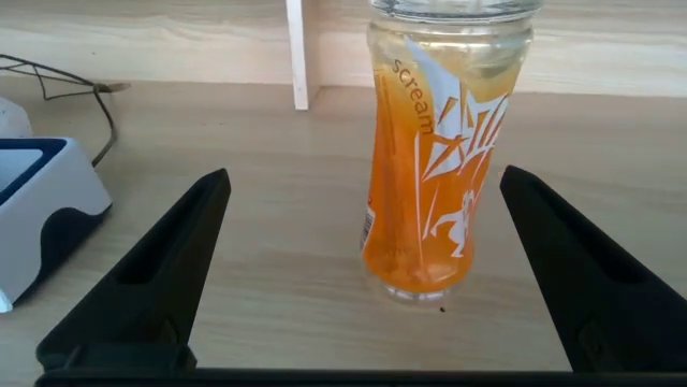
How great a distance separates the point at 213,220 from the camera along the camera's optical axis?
106mm

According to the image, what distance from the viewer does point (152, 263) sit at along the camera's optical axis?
0.084 m

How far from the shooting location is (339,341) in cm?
20.8

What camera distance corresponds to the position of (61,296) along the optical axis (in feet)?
0.777

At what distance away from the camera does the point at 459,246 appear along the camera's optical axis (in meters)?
0.192

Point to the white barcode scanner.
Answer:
(38, 220)

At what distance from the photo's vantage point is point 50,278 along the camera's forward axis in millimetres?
249

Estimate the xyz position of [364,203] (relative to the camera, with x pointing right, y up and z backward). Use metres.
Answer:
(0.020, -0.009, -0.310)

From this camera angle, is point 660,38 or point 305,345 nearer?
point 305,345

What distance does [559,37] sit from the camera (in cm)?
45.6

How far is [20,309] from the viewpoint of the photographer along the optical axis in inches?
9.01

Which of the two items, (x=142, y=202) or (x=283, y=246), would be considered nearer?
(x=283, y=246)

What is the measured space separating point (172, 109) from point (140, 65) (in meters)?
0.166

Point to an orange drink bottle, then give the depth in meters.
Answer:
[438,161], 0.154 meters

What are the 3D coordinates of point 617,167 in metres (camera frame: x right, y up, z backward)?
(0.277, 0.026, -0.347)

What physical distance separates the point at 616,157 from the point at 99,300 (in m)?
0.448

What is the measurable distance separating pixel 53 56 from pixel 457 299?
761mm

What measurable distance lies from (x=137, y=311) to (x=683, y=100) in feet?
2.142
